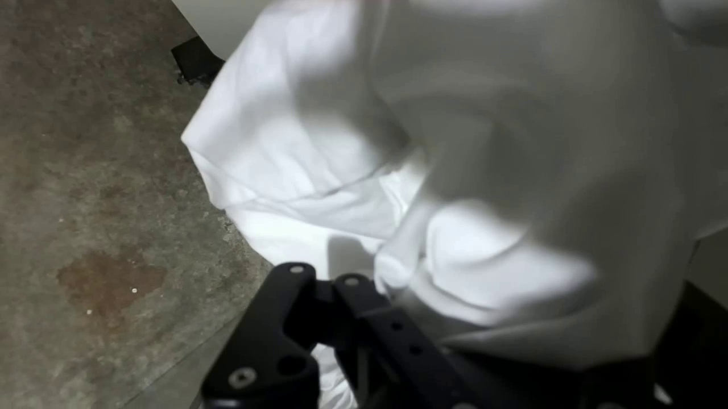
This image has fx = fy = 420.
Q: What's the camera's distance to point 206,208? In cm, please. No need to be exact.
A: 102
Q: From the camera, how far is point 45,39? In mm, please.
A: 960
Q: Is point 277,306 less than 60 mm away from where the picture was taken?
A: No
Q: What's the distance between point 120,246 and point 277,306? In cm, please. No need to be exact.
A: 107
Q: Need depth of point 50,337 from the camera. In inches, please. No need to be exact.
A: 40
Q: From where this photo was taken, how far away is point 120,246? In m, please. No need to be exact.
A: 1.01
